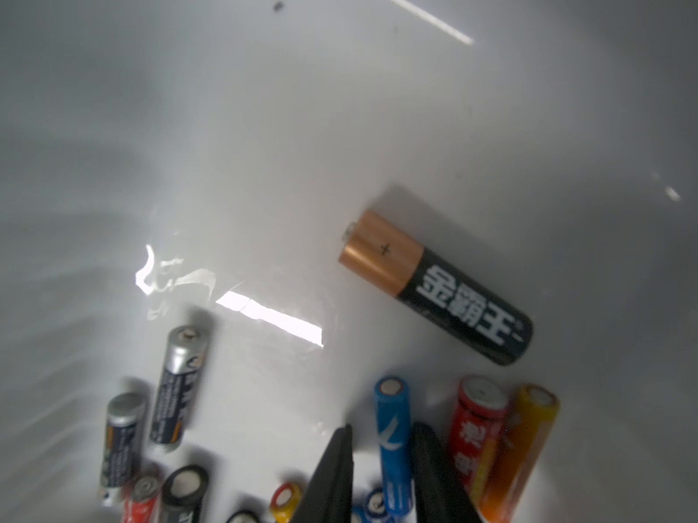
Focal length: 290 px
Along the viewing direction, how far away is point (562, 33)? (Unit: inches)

2.2 inches

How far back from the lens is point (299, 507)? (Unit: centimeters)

6.6 centimeters

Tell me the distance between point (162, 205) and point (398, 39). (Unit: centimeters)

7.0 centimeters

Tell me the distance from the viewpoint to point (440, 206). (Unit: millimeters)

71 millimeters

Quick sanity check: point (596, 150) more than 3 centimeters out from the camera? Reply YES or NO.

YES

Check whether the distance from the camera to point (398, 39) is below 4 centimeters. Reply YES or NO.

NO

